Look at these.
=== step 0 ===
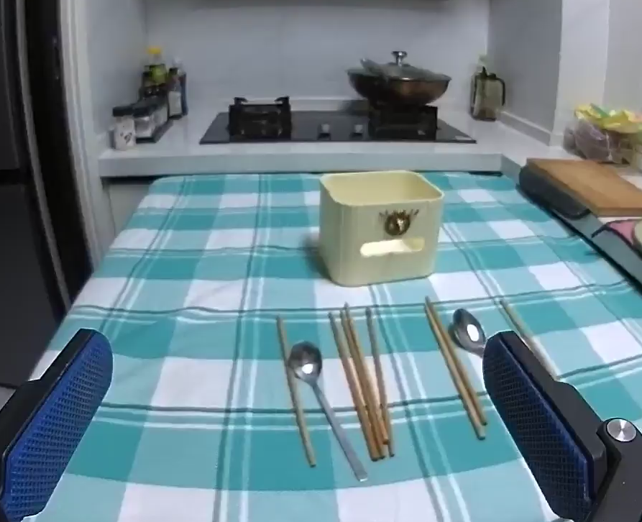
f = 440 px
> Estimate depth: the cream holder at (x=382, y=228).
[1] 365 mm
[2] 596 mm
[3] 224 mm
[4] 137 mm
[2] 596 mm
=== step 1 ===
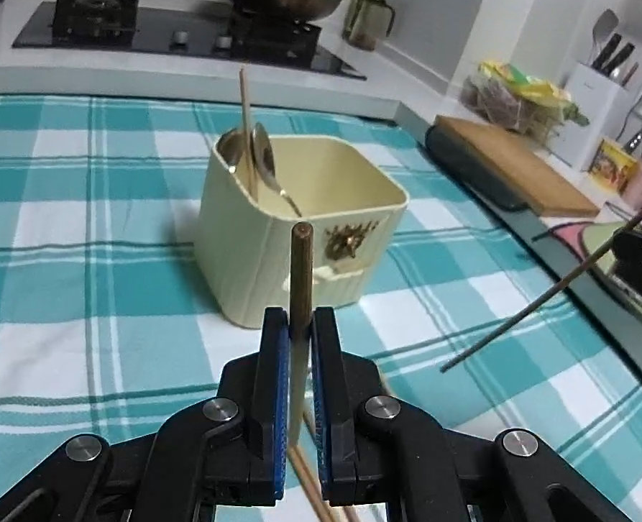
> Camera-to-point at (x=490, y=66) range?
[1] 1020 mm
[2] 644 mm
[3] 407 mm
[1] 1020 mm
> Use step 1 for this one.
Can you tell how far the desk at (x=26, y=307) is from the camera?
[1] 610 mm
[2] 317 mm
[2] 317 mm
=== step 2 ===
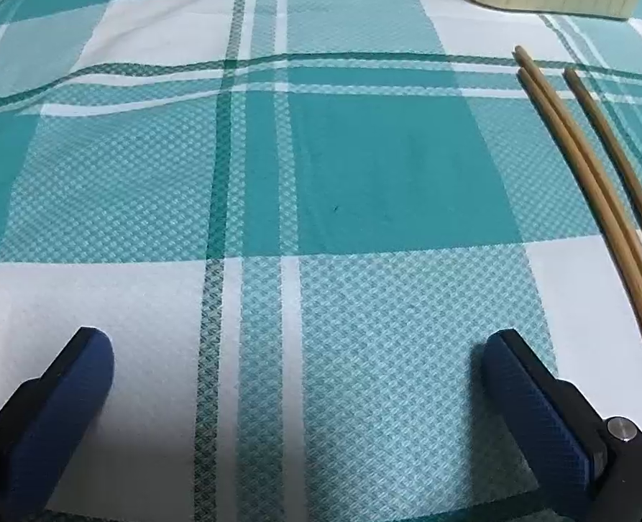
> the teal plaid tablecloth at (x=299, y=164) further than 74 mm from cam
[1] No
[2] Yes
[2] Yes
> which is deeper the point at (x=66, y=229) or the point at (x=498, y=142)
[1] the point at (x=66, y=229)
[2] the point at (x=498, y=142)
[2] the point at (x=498, y=142)
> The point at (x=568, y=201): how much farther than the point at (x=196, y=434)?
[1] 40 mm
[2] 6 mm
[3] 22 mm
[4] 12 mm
[1] 40 mm
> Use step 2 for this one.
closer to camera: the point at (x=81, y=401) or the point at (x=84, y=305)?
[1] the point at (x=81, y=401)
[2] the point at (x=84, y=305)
[1] the point at (x=81, y=401)
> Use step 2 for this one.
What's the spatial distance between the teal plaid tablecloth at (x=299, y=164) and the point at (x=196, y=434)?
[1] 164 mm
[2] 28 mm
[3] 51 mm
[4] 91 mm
[4] 91 mm
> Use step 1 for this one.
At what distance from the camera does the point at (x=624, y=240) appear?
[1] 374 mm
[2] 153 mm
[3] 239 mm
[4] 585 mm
[3] 239 mm
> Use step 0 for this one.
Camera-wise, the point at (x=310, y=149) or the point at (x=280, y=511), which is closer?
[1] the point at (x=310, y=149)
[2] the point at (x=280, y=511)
[2] the point at (x=280, y=511)
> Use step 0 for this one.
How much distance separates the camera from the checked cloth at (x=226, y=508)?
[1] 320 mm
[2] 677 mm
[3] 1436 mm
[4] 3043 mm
[1] 320 mm
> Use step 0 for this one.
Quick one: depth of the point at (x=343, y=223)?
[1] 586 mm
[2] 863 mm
[1] 586 mm
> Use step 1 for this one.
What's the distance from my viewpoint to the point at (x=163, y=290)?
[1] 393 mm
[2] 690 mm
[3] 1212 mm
[1] 393 mm
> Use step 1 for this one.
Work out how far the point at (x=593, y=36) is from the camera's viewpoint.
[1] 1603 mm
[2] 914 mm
[2] 914 mm
